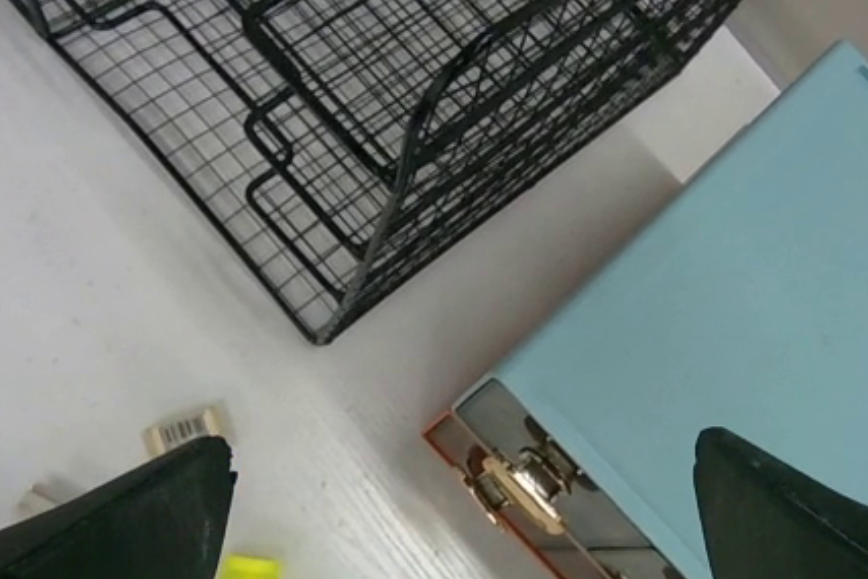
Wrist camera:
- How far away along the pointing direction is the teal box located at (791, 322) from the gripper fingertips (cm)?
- 12.6 cm.
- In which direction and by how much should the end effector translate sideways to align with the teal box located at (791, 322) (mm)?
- Right by 123 mm.
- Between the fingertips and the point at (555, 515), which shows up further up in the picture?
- The fingertips.
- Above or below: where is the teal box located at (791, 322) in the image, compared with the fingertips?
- Above.
